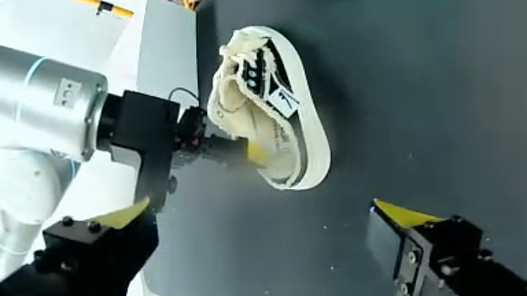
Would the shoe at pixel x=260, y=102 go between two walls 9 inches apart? Yes
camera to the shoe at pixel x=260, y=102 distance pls 324 millimeters
